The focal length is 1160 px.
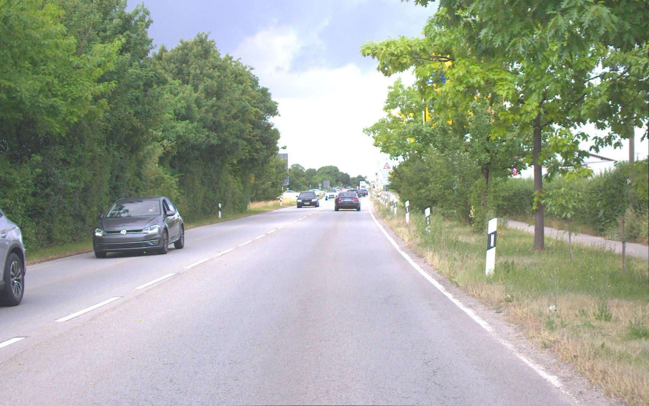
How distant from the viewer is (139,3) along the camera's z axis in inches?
1574

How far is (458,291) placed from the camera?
1658cm

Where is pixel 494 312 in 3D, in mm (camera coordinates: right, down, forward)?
(2038, 1332, 13686)

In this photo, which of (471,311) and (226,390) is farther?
(471,311)

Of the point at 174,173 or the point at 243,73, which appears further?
the point at 243,73

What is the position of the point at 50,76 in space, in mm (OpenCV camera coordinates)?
(-6746, -3013, 28692)

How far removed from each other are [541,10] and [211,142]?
42.0 m

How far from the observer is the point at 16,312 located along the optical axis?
14278mm

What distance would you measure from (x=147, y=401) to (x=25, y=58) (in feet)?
66.1

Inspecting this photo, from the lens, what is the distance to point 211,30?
6004 cm

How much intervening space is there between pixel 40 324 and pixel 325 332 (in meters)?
3.26

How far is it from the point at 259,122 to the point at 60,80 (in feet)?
131

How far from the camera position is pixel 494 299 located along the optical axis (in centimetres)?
1481

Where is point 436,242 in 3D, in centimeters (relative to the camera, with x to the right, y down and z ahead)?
(266, 101, 2692)

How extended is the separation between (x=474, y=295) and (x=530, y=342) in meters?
4.72

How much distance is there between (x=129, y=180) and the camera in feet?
135

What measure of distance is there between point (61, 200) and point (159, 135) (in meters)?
13.0

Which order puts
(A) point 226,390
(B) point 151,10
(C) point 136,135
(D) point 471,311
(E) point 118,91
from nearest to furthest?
1. (A) point 226,390
2. (D) point 471,311
3. (E) point 118,91
4. (B) point 151,10
5. (C) point 136,135

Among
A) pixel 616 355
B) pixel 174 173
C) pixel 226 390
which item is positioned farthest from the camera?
pixel 174 173

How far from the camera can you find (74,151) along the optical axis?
3164 centimetres

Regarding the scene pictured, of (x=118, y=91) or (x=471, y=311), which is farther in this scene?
(x=118, y=91)

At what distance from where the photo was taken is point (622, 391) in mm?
8030

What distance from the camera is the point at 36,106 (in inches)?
1157
